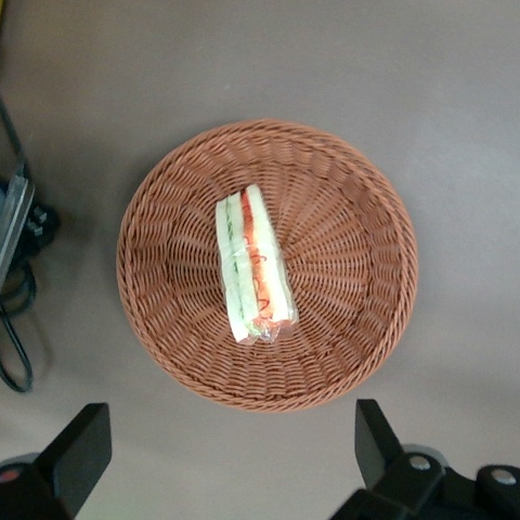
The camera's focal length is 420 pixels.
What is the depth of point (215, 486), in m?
0.53
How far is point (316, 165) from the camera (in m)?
0.41
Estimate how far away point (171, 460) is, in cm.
52.6
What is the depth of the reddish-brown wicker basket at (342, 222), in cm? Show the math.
Actual size ≈ 28.9 cm
Edge pixels: (117, 265), (416, 265)
Apparent size = 416 - 117 = 299 px
Depth = focal length × actual size / apparent size = 420 × 28.9 / 299 = 40.6 cm
